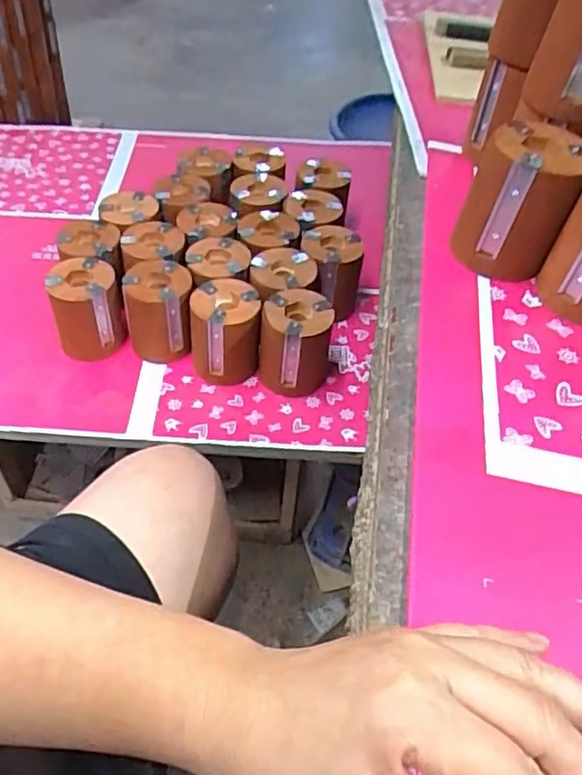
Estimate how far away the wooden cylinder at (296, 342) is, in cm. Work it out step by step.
Endpoints: (295, 288), (295, 397)
True size ≈ 12.6 cm
Apparent size = 397 − 288 = 109 px
Focal length ≈ 630 px
Distance from the camera = focal length × true size / apparent size = 630 × 12.6 / 109 = 72.8 cm
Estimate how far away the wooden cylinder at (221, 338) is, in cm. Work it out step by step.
Endpoints: (225, 278), (225, 385)
True size ≈ 12.7 cm
Apparent size = 385 − 278 = 107 px
Distance from the camera = focal length × true size / apparent size = 630 × 12.7 / 107 = 74.8 cm
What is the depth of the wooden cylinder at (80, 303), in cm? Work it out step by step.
Endpoints: (74, 258), (101, 359)
True size ≈ 12.7 cm
Apparent size = √((101 − 74)² + (359 − 258)²) = 105 px
Distance from the camera = focal length × true size / apparent size = 630 × 12.7 / 105 = 76.2 cm
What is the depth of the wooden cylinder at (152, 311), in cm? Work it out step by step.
Endpoints: (157, 259), (157, 363)
True size ≈ 12.7 cm
Apparent size = 363 − 259 = 104 px
Distance from the camera = focal length × true size / apparent size = 630 × 12.7 / 104 = 76.9 cm
